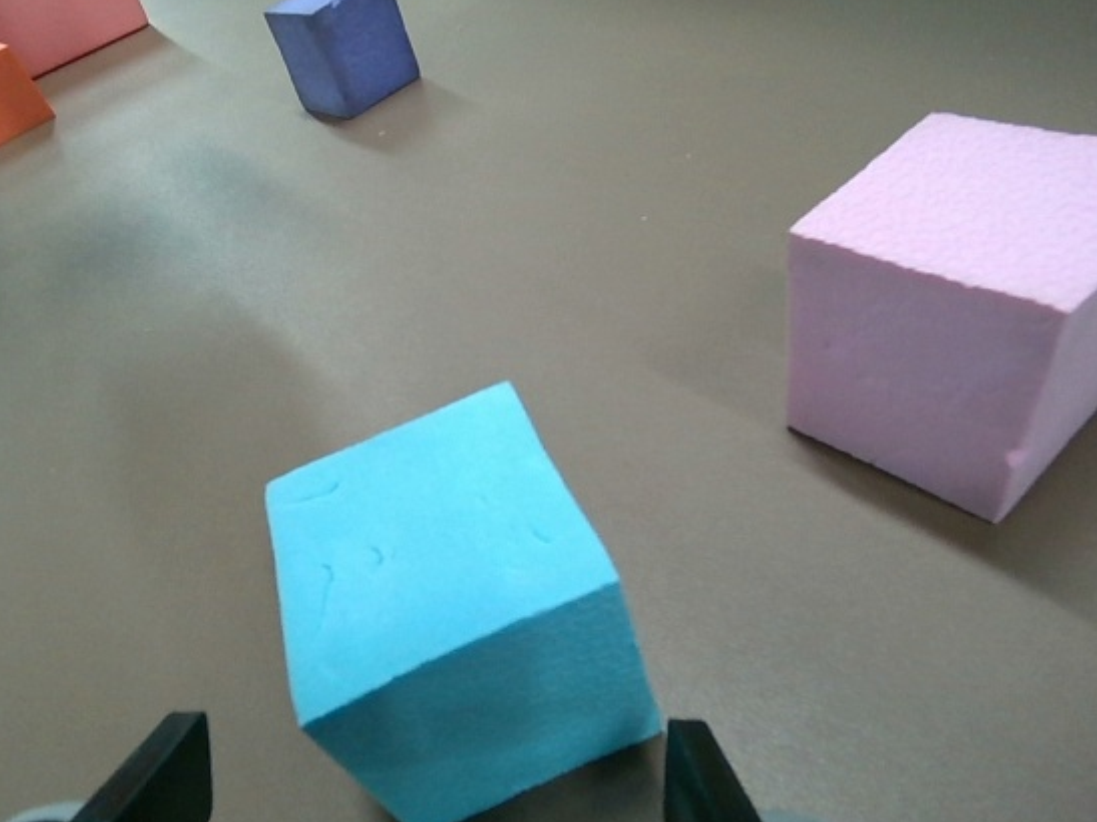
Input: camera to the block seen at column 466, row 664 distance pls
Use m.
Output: 0.135 m.
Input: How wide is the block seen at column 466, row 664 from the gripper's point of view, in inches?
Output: 2.3 in.
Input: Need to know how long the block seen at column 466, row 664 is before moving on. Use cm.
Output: 8.4 cm.
